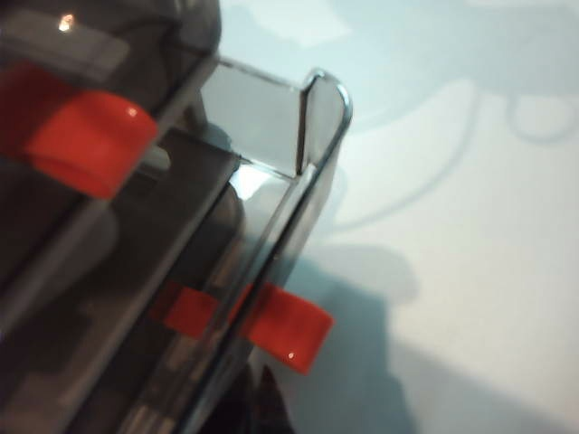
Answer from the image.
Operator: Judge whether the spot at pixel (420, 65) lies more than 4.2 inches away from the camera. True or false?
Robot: true
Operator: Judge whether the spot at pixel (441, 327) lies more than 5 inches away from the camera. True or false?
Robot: true
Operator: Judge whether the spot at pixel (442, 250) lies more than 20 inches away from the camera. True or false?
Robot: false
